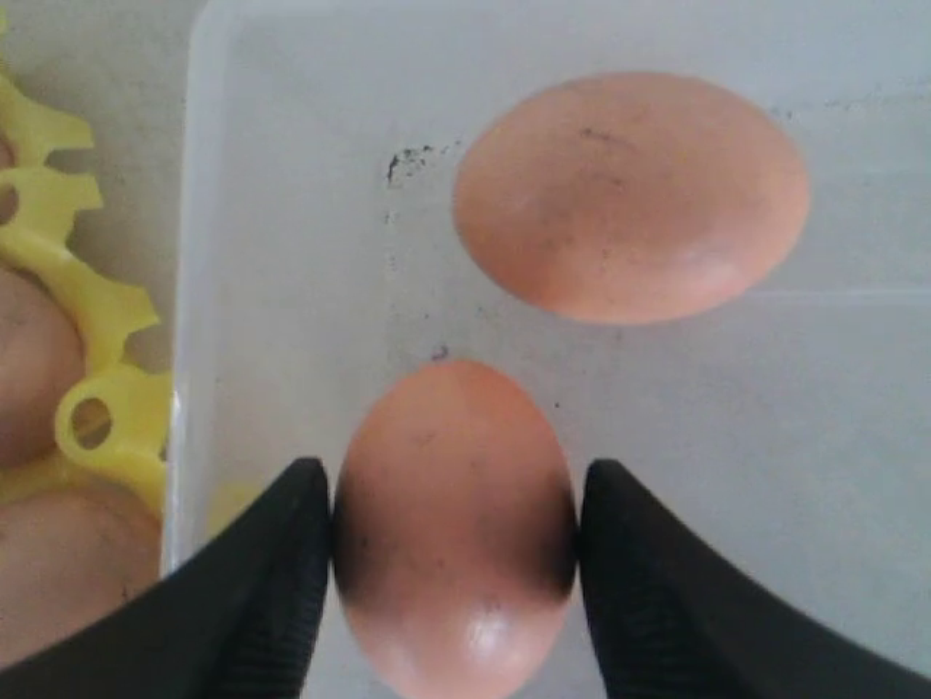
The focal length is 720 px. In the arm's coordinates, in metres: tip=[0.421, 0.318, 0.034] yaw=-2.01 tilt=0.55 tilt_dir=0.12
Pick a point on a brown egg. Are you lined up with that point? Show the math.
Brown egg: at (456, 524)
Going straight down, the gripper lands at: (460, 509)
Error right in the image ≈ 0.004 m
Error up in the image ≈ 0.001 m
Image right, in the arm's axes = (cos(yaw), sin(yaw)) = (cos(-2.01), sin(-2.01)) = (-0.425, -0.905)
Image up, in the arm's axes = (-sin(yaw), cos(yaw)) = (0.905, -0.425)
Move = error right × image right + error up × image up = 0.004 × (-0.425, -0.905) + 0.001 × (0.905, -0.425) = (-0.001, -0.004) m
Target = tip + move = (0.421, 0.318) + (-0.001, -0.004) = (0.420, 0.314) m
Length of the move = √((-0.001)² + (-0.004)²) = 0.004 m
Lined up (within 0.02 m)? 0.004 < 0.02, so yes
